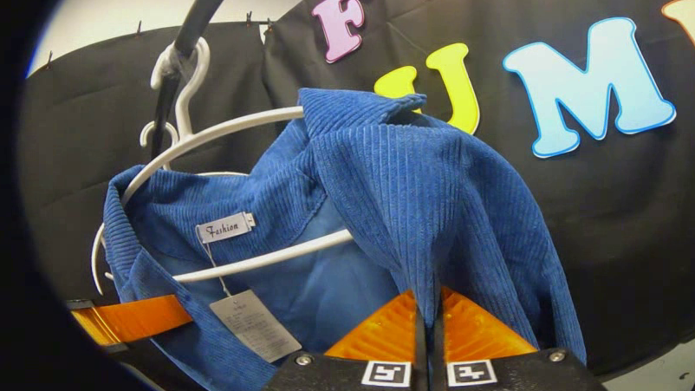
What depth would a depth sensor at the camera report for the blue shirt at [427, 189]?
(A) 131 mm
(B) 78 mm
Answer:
(A)
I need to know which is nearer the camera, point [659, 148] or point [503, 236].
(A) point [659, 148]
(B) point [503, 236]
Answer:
(B)
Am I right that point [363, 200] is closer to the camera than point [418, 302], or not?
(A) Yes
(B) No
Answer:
(B)
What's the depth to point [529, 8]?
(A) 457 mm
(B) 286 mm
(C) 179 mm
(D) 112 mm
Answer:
(A)
